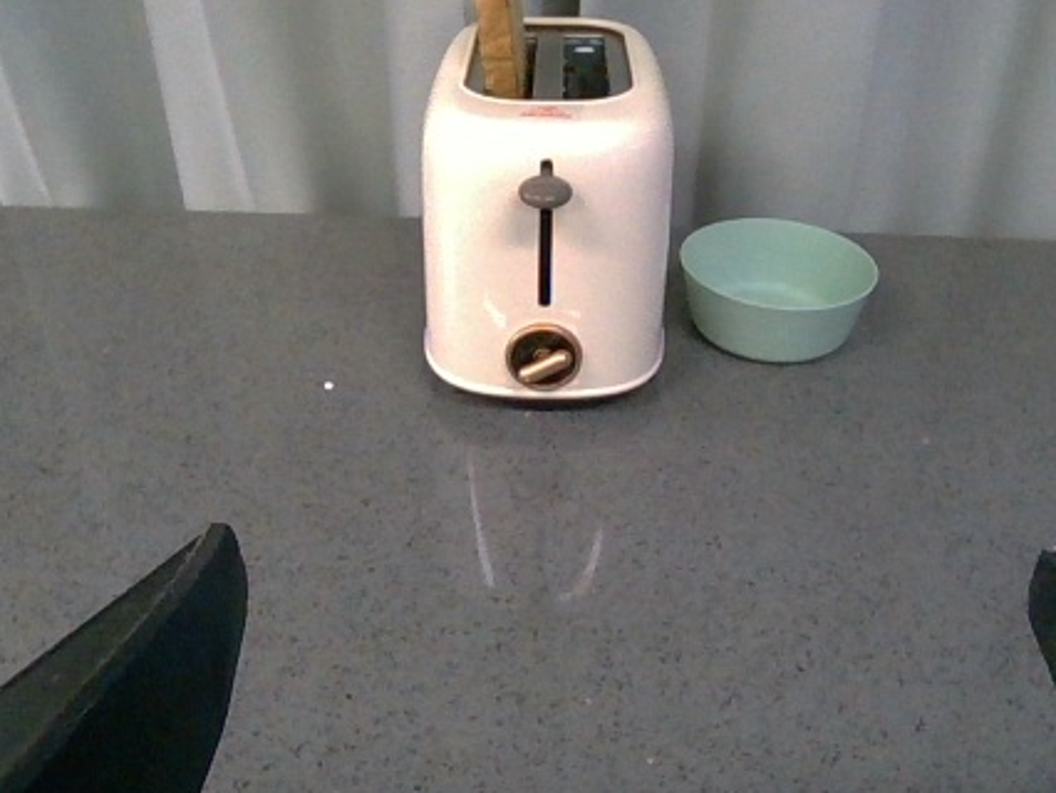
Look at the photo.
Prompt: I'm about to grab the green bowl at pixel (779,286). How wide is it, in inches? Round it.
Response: I'd put it at 5 inches.

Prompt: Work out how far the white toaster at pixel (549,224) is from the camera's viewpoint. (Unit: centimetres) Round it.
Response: 47 centimetres from the camera.

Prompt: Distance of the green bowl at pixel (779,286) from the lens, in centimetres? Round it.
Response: It's 66 centimetres away.

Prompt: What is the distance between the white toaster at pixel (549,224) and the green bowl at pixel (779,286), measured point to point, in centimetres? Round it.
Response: I'd say 25 centimetres.

